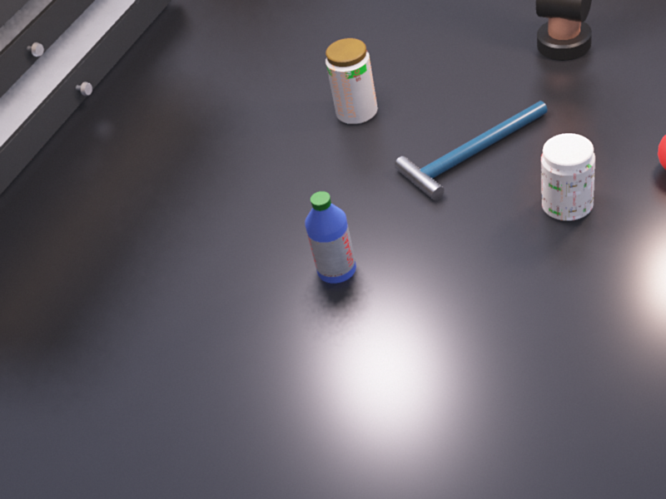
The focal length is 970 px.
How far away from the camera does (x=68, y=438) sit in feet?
4.700

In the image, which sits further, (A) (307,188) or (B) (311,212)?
(A) (307,188)

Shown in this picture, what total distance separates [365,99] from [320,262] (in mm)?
411

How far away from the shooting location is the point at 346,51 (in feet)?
5.787

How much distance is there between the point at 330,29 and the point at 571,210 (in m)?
0.782

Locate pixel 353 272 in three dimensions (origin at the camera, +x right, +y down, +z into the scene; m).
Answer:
(0.033, 0.037, 1.571)

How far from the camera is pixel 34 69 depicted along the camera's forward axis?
7.017 ft

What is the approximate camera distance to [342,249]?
4.986ft

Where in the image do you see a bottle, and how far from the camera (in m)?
[330, 239], 1.496 m

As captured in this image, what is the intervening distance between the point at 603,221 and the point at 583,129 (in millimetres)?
238

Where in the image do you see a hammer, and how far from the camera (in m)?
(464, 151), 1.707 m

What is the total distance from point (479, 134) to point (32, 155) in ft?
2.863

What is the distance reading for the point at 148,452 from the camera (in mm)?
1392

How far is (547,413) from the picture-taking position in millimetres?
1329

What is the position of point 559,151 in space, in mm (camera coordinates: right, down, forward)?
(354, -153, 1515)

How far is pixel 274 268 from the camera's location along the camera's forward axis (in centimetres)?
161.2

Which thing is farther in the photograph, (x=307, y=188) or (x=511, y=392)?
(x=307, y=188)

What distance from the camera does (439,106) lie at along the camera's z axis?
6.048 feet

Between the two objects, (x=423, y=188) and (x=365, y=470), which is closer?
(x=365, y=470)
